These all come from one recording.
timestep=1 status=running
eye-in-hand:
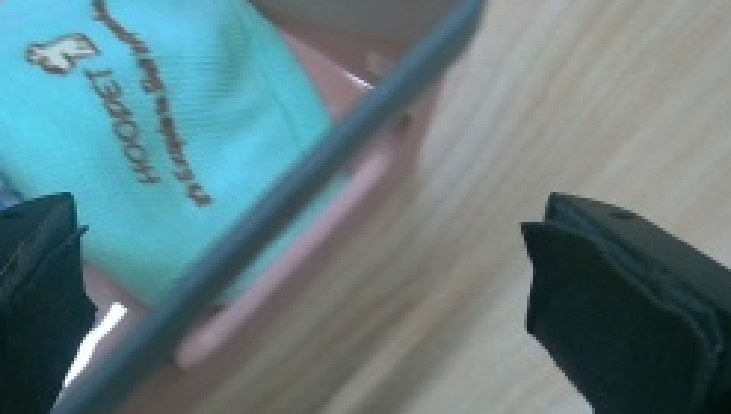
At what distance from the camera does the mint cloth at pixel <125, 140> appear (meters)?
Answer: 0.203 m.
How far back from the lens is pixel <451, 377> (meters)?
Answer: 0.207 m.
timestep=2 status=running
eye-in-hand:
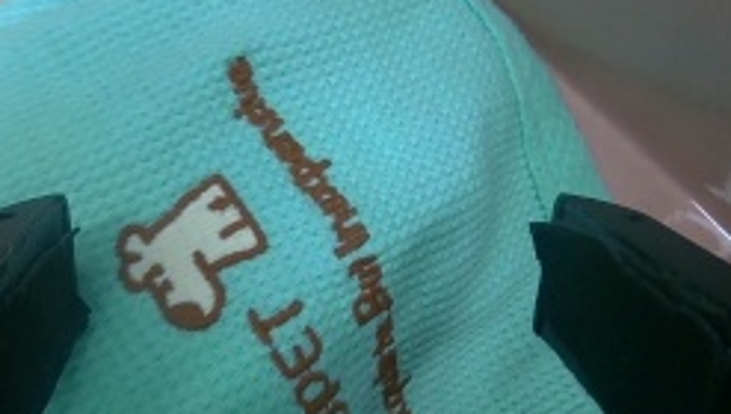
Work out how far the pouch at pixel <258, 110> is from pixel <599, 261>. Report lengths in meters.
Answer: 0.053 m.
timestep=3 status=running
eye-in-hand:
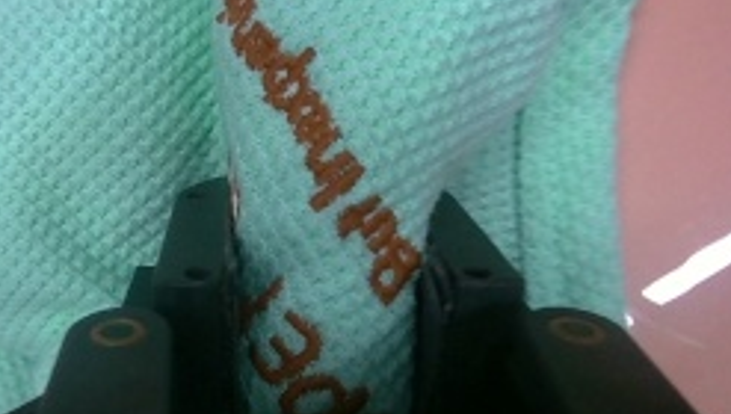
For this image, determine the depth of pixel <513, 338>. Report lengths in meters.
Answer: 0.077 m.
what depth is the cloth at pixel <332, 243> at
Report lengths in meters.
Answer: 0.081 m.
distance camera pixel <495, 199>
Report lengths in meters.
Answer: 0.105 m.
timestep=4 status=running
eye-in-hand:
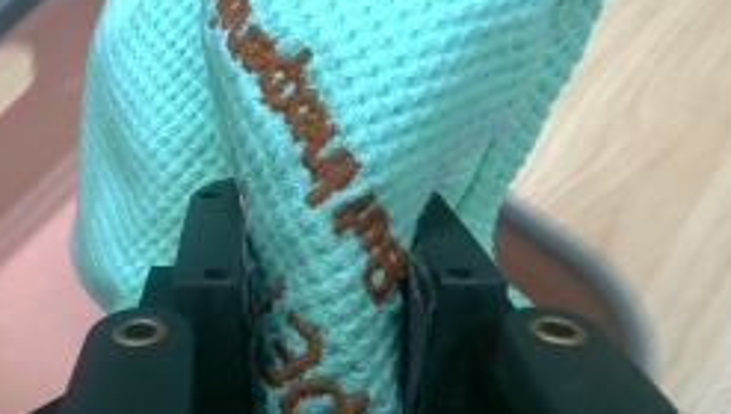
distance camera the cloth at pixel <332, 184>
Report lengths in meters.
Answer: 0.082 m.
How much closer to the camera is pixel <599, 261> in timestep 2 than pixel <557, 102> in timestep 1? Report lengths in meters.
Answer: 0.171 m.
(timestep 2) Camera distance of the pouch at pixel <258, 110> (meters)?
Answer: 0.101 m.
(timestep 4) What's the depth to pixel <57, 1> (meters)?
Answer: 0.257 m.
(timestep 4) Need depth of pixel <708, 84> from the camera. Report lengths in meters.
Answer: 0.305 m.
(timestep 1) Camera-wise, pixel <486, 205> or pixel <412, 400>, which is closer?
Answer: Pixel <412, 400>.
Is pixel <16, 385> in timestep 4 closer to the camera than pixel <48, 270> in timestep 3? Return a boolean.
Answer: False
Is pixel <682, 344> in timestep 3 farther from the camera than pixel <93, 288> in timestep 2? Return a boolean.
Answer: True
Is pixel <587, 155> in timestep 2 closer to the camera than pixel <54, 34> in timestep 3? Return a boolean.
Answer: False
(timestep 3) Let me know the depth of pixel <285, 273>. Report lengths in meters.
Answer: 0.082 m.
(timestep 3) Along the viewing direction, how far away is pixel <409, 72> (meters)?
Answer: 0.081 m.
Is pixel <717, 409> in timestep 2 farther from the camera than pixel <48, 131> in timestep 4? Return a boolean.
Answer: False
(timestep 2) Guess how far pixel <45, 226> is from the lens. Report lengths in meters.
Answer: 0.079 m.
